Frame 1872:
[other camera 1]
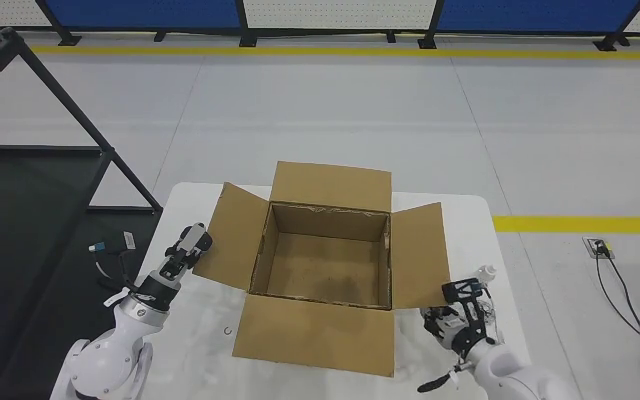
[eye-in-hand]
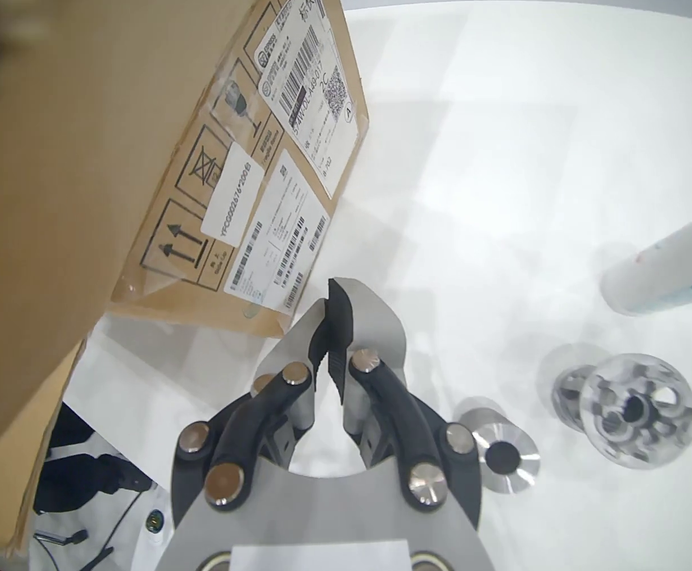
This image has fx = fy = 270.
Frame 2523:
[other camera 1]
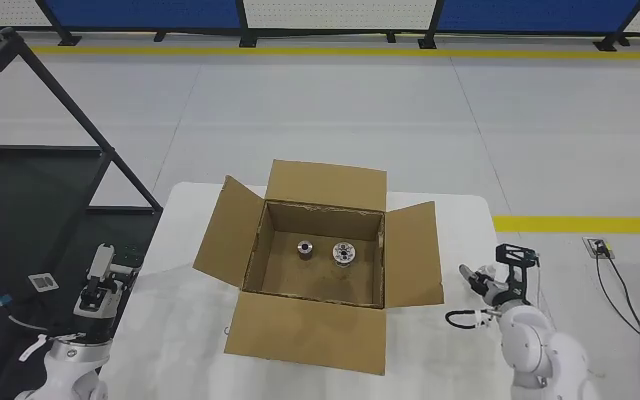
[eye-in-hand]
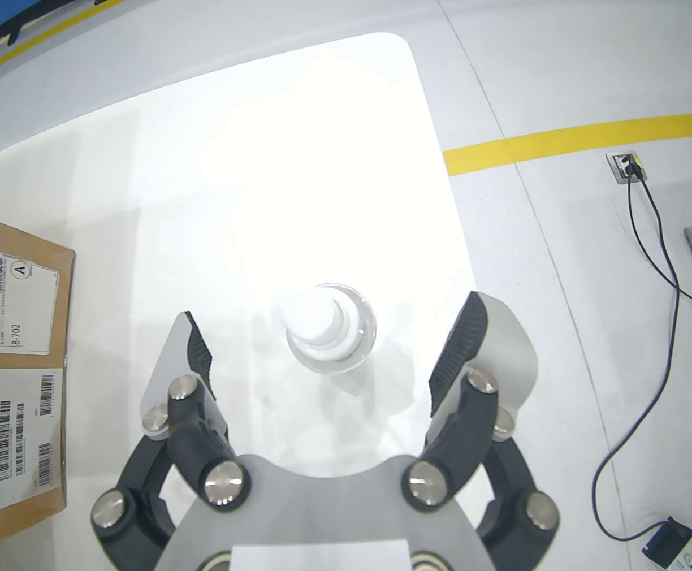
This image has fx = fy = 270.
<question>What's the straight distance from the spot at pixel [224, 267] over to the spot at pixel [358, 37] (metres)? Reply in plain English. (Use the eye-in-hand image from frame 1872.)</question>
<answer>It comes to 0.341m.</answer>
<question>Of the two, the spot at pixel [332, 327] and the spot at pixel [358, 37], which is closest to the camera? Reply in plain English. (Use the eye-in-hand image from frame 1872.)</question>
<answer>The spot at pixel [332, 327], it seems.</answer>
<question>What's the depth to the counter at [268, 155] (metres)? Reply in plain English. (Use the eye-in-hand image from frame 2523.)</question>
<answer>I'd say 0.237m.</answer>
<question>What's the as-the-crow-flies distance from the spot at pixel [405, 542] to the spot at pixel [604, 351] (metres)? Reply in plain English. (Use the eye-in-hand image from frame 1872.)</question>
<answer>Straight line: 0.213m.</answer>
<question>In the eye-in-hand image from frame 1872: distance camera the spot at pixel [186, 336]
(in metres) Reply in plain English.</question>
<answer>Roughly 0.283m.</answer>
